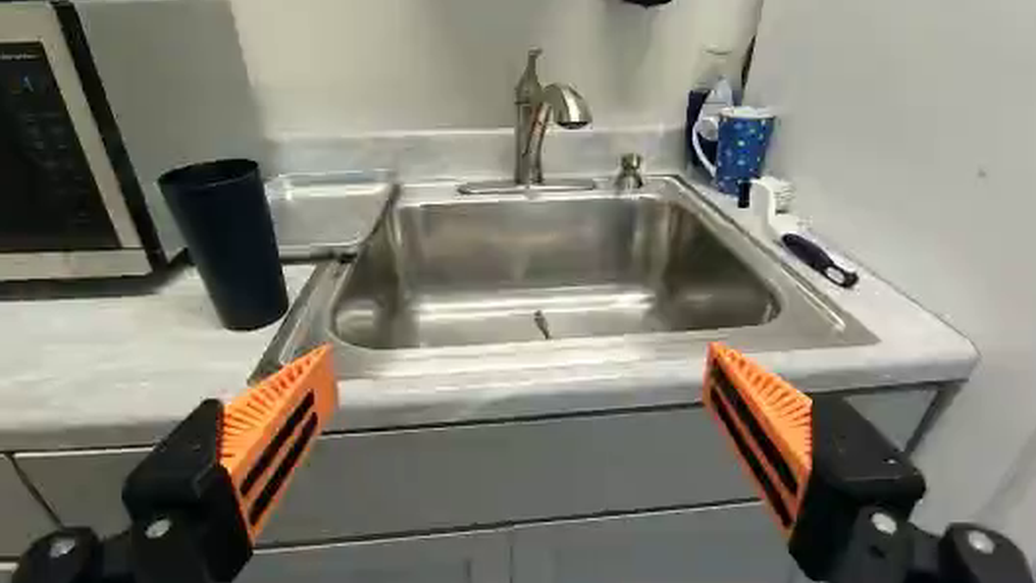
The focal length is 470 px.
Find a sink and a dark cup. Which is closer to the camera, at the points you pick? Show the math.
Sink: at (548, 275), depth ≈ 90.3 cm
Dark cup: at (228, 250), depth ≈ 47.4 cm
Depths: 47.4 < 90.3
Answer: dark cup
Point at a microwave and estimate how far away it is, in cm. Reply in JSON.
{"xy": [53, 136], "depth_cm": 47.7}
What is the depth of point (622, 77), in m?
0.922
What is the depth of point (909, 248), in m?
0.556
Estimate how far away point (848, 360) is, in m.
0.469
